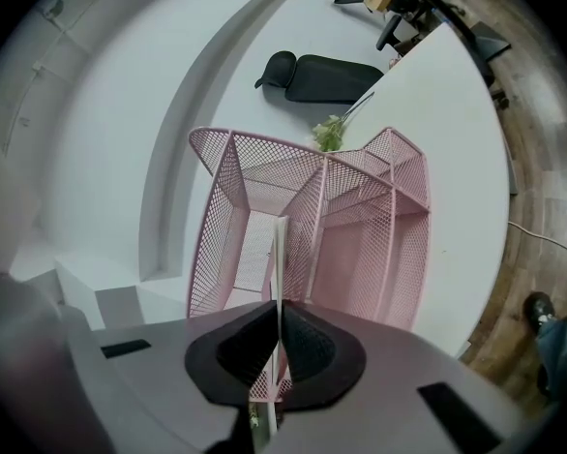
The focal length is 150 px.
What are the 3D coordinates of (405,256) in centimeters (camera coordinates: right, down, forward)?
(16.8, 3.9, 16.5)

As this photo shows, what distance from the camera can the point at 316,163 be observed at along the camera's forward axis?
0.121 metres

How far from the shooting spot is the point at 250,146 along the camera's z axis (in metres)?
0.115

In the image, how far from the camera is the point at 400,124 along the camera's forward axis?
0.201 m

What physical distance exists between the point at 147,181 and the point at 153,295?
20.31 inches

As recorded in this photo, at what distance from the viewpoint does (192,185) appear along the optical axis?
2.108 feet

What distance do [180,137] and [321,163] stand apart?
850 millimetres

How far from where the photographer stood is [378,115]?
263 mm

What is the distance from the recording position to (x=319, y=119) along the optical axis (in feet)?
2.208

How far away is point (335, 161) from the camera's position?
0.372 feet

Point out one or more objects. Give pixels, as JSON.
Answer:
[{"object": "notebook", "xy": [279, 258]}, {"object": "pink mesh desk organizer", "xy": [356, 226]}]

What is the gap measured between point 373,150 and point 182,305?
0.814 m

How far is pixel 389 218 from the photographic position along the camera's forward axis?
12.5 cm

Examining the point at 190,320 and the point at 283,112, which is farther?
the point at 283,112

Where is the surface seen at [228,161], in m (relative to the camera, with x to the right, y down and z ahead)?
(-0.045, -0.055, 0.112)

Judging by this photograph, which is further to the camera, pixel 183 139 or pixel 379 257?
pixel 183 139

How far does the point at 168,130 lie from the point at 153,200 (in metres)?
0.341

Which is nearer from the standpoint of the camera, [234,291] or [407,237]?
[407,237]
